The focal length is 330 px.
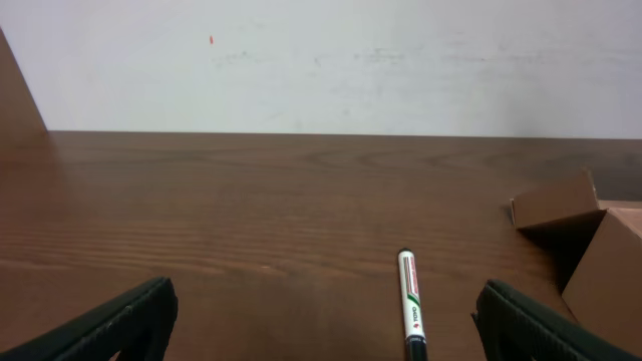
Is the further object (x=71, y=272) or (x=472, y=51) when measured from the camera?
(x=472, y=51)

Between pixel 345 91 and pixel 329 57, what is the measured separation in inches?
2.48

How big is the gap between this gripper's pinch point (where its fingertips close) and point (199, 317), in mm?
232

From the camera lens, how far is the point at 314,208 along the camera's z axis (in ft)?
1.38

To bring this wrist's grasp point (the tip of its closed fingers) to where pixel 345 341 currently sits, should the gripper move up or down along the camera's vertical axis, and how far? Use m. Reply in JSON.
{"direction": "down", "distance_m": 0.096}

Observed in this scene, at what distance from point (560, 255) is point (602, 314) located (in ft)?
0.37

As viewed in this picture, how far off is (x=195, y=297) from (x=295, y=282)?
0.09 metres

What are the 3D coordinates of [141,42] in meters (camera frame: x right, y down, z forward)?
(-0.304, -0.233, 0.540)

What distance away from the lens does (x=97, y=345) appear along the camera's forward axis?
0.07 metres

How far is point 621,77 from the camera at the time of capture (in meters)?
0.53

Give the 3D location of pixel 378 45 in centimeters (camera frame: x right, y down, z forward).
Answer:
(8.9, -21.7, 51.9)

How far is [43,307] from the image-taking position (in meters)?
0.29

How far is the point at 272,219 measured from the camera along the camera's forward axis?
0.40 meters

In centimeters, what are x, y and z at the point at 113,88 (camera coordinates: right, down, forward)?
(-38.1, -16.9, 58.8)

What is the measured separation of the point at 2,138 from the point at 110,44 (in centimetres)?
26.2

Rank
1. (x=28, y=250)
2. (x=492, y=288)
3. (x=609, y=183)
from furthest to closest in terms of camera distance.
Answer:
1. (x=609, y=183)
2. (x=28, y=250)
3. (x=492, y=288)

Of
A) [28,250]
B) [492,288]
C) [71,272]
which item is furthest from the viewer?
[28,250]

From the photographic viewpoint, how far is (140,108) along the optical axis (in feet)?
1.98

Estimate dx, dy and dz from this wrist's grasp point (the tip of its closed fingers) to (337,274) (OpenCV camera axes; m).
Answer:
(0.015, 0.059, 0.230)

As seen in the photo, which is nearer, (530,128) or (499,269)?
(499,269)

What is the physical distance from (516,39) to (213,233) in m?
0.53

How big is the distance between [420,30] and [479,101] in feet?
0.54

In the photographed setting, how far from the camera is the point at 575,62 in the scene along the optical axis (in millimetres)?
517

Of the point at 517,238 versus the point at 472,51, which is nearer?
the point at 517,238

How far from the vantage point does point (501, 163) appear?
1.707 feet

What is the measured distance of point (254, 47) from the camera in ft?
1.75

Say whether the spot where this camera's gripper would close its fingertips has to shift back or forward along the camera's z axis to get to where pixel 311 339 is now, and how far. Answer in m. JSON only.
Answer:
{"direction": "forward", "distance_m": 0.169}
